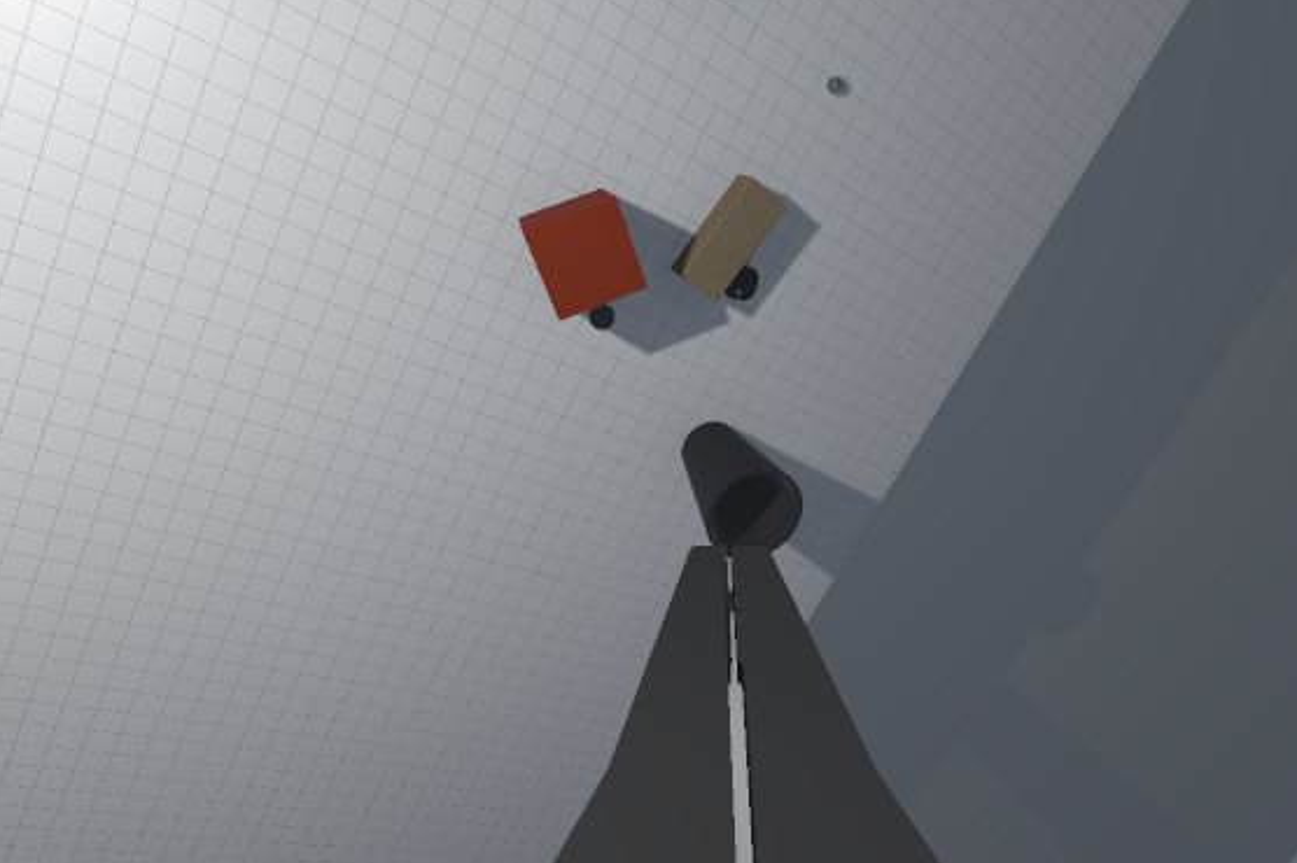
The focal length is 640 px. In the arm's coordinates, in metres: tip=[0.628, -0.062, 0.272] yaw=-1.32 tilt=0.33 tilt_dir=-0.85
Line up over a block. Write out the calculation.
Block: at (584, 253)
Where the gripper would land: (564, 257)
Error right in the picture ≈ 0.011 m
Error up in the picture ≈ 0.001 m
Picture right, in the arm's axes = (cos(yaw), sin(yaw)) = (cos(-1.32), sin(-1.32)) = (0.248, -0.969)
Picture up, in the arm's axes = (-sin(yaw), cos(yaw)) = (0.969, 0.248)
Move = error right * picture right + error up * picture up = 0.011 * (0.248, -0.969) + 0.001 * (0.969, 0.248) = (0.004, -0.010) m
New position = tip + move = (0.628, -0.062) + (0.004, -0.010) = (0.632, -0.072) m
Distance to move = sqrt(0.004^2 + (-0.010)^2) = 0.011 m
Lined up before the move (within 0.02 m)? 0.011 < 0.02, so yes
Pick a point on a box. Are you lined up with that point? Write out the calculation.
Box: at (728, 236)
Where the gripper would land: (564, 257)
Error right in the picture ≈ 0.108 m
Error up in the picture ≈ 0.001 m
Picture right, in the arm's axes = (cos(yaw), sin(yaw)) = (cos(-1.32), sin(-1.32)) = (0.248, -0.969)
Picture up, in the arm's axes = (-sin(yaw), cos(yaw)) = (0.969, 0.248)
Move = error right * picture right + error up * picture up = 0.108 * (0.248, -0.969) + 0.001 * (0.969, 0.248) = (0.028, -0.104) m
New position = tip + move = (0.628, -0.062) + (0.028, -0.104) = (0.656, -0.166) m
Distance to move = sqrt(0.028^2 + (-0.104)^2) = 0.108 m
Lined up (within 0.02 m)? 0.108 >= 0.02, so no
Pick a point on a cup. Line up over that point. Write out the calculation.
Cup: at (749, 500)
Where the gripper would land: (564, 257)
Error right in the picture ≈ 0.120 m
Error up in the picture ≈ -0.188 m
Picture right, in the arm's axes = (cos(yaw), sin(yaw)) = (cos(-1.32), sin(-1.32)) = (0.248, -0.969)
Picture up, in the arm's axes = (-sin(yaw), cos(yaw)) = (0.969, 0.248)
Move = error right * picture right + error up * picture up = 0.120 * (0.248, -0.969) + (-0.188) * (0.969, 0.248) = (-0.152, -0.163) m
New position = tip + move = (0.628, -0.062) + (-0.152, -0.163) = (0.476, -0.225) m
Distance to move = sqrt((-0.152)^2 + (-0.163)^2) = 0.223 m
Lined up before the move (within 0.02 m)? 0.223 >= 0.02, so no
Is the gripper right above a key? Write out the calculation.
Key: at (742, 283)
Where the gripper would land: (564, 257)
Error right in the picture ≈ 0.128 m
Error up in the picture ≈ -0.036 m
Picture right, in the arm's axes = (cos(yaw), sin(yaw)) = (cos(-1.32), sin(-1.32)) = (0.248, -0.969)
Picture up, in the arm's axes = (-sin(yaw), cos(yaw)) = (0.969, 0.248)
Move = error right * picture right + error up * picture up = 0.128 * (0.248, -0.969) + (-0.036) * (0.969, 0.248) = (-0.003, -0.133) m
New position = tip + move = (0.628, -0.062) + (-0.003, -0.133) = (0.625, -0.195) m
Distance to move = sqrt((-0.003)^2 + (-0.133)^2) = 0.133 m
Lined up (within 0.02 m)? 0.133 >= 0.02, so no
